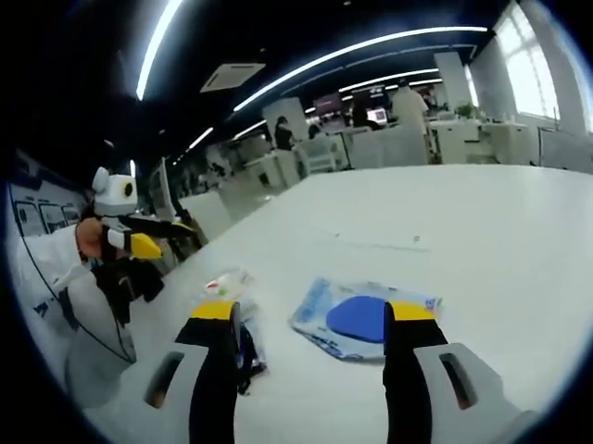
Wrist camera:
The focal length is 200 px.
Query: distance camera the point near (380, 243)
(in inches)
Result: About 16.1 in.
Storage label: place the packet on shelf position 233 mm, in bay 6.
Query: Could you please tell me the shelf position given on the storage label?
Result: The shelf position given on the label is 233 mm.
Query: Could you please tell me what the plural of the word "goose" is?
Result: The plural of "goose" is "geese".
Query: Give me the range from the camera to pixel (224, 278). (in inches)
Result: Looks like 14.6 in.
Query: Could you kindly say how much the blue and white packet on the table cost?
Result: I'm sorry, but the photo can't tell me what the packet cost.
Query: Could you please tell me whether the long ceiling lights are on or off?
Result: They are on.
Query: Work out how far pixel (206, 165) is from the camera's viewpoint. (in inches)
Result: Around 186.3 in.
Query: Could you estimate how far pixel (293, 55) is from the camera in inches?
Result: About 110.8 in.
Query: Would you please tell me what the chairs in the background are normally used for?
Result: Sitting on.
